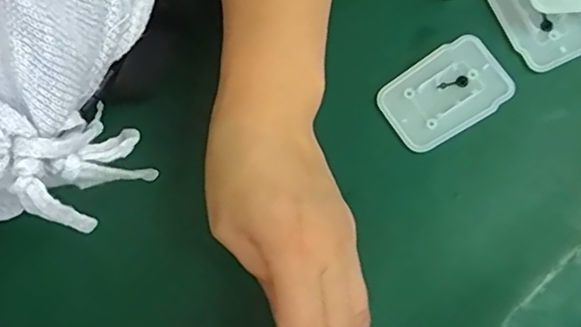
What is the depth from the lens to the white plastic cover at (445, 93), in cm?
32.0
